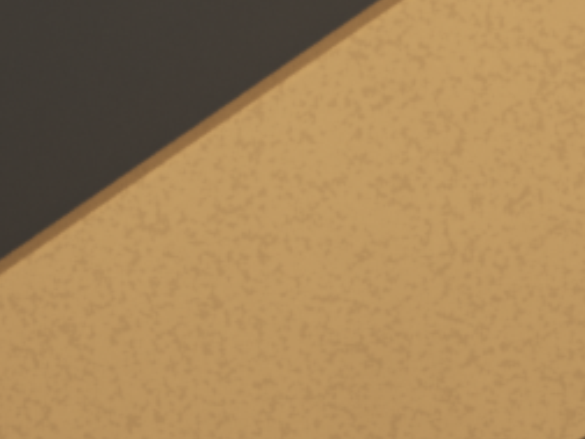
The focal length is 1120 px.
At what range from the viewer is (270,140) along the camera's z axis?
0.150 metres

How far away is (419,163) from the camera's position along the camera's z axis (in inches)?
5.85

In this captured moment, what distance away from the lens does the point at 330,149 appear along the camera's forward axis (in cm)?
15.0

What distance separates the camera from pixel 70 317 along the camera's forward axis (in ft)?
0.531

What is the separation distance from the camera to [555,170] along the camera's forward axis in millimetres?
147

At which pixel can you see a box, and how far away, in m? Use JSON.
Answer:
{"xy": [309, 310], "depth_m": 0.157}

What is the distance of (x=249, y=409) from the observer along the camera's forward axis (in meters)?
0.163

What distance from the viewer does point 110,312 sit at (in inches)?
6.33
